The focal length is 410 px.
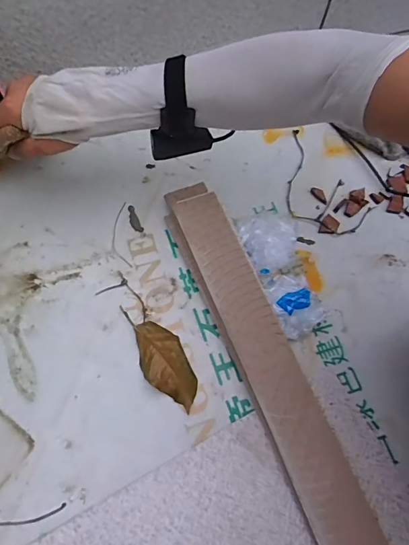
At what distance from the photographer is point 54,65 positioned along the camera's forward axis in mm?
545

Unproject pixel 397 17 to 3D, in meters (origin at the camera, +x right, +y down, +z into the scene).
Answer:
(0.304, -0.402, 0.642)

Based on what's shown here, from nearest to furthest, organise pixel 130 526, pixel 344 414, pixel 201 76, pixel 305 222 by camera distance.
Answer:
pixel 201 76 < pixel 130 526 < pixel 344 414 < pixel 305 222

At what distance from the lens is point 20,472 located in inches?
17.83

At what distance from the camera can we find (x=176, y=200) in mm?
560

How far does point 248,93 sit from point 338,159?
28.0 cm

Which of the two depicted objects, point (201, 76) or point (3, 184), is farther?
point (3, 184)

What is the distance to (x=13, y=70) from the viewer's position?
0.538m

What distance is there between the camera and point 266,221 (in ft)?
1.829

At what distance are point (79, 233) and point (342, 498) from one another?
0.452 meters

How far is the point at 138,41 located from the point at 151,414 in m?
0.487

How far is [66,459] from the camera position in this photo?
1.500 ft

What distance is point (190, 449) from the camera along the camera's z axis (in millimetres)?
460

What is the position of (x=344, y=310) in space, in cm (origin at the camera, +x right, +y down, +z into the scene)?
(18.3, 5.0, 53.4)

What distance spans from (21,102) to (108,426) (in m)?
0.363

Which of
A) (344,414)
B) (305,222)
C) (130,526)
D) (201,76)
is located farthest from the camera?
(305,222)

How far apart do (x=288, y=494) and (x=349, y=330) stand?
0.209 meters

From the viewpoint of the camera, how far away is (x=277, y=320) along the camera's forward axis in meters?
0.488

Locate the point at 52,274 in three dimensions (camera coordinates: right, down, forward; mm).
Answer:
(-201, 2, 537)

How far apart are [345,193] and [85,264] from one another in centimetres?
38.6

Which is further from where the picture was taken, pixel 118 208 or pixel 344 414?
pixel 118 208

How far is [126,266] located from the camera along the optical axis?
54.7 centimetres

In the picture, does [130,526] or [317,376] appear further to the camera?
[317,376]
